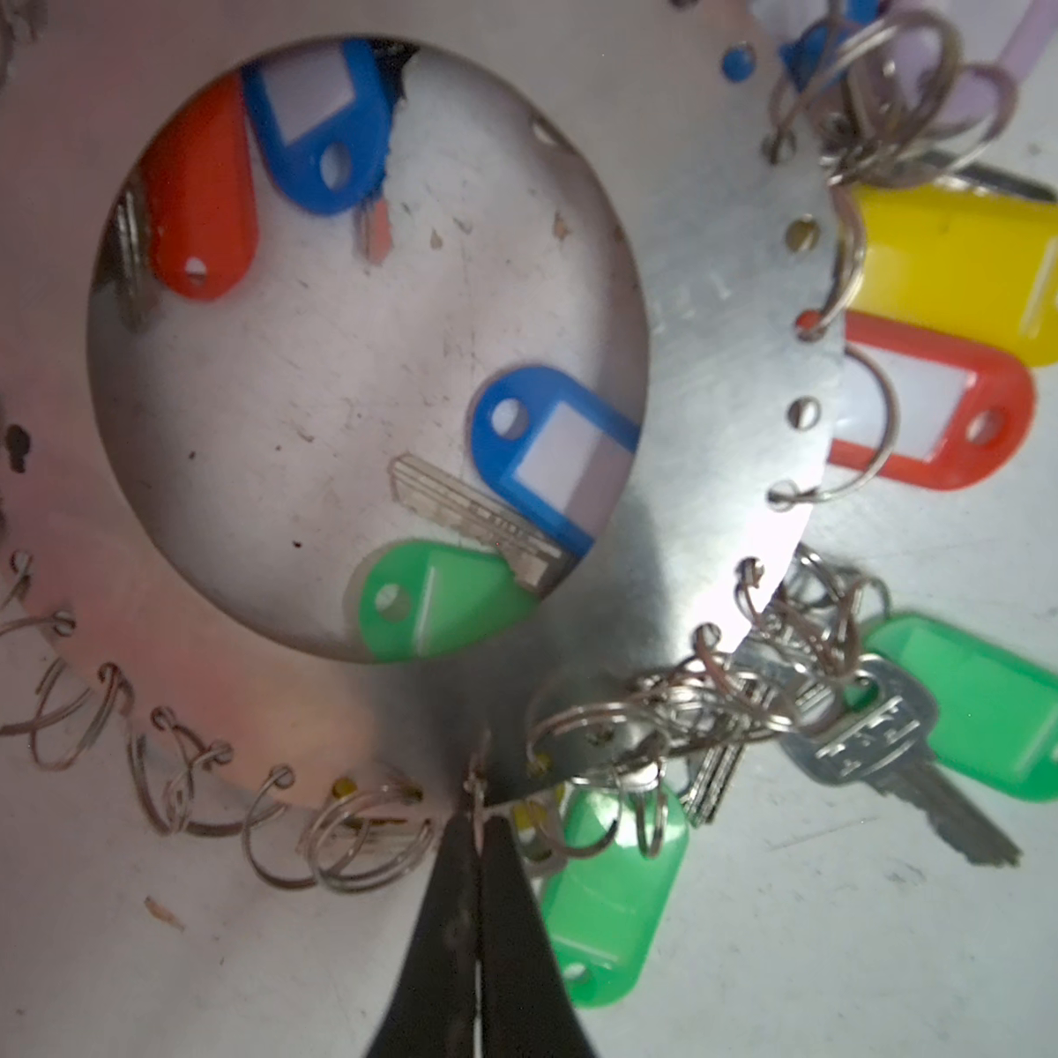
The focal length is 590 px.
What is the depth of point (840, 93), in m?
0.087
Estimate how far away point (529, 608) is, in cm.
10.4
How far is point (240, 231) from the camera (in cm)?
9.5
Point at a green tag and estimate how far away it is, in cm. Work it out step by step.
Location: (1026, 725)
Edges: (955, 769), (1008, 651)
Size in the image = √((1008 - 955)² + (769 - 651)²) = 129 px
Actual size ≈ 2.2 cm
Distance from the camera = focal length · actual size / size in the image = 590 · 2.2 / 129 = 10.1 cm
